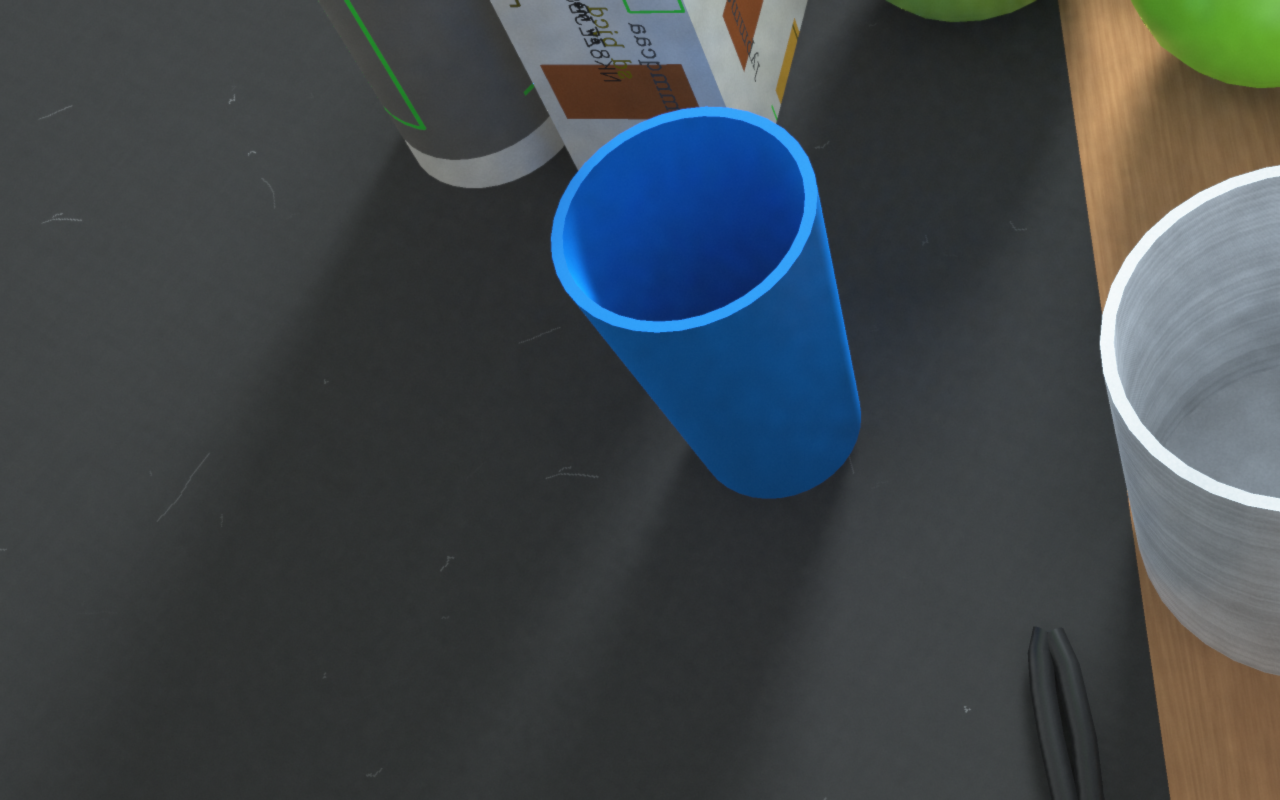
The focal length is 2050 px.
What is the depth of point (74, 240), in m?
0.70
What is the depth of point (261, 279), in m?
0.67
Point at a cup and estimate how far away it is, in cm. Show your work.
Pixel: (698, 252)
Opposite edges: (598, 329), (835, 283)
Size in the image = sqrt((835 - 598)^2 + (329 - 283)^2) = 241 px
True size ≈ 6.2 cm
Distance from the camera = focal length * true size / size in the image = 2050 * 6.2 / 241 = 52.7 cm
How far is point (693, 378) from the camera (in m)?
0.50
